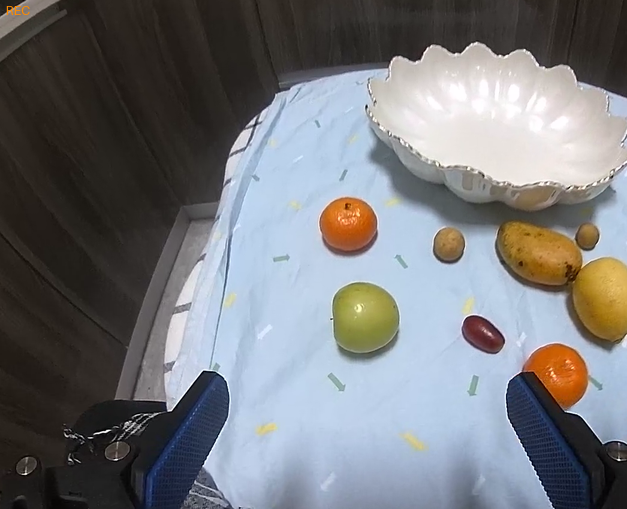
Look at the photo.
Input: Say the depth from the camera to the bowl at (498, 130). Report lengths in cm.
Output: 37.3
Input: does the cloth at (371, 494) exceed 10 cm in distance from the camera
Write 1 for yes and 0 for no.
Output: 1
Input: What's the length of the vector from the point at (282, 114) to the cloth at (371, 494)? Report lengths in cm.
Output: 43.5
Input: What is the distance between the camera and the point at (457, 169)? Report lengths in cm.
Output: 25.3
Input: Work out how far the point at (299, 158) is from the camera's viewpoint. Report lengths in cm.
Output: 39.9
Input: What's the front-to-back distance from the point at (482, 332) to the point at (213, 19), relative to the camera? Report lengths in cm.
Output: 35.5
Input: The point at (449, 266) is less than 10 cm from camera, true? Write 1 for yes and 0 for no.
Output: 0
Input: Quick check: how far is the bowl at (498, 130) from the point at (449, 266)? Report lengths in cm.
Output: 20.8
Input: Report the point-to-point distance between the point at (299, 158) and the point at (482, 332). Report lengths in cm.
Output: 26.8
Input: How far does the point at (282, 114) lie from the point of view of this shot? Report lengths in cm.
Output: 46.1
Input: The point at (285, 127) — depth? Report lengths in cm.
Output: 44.1
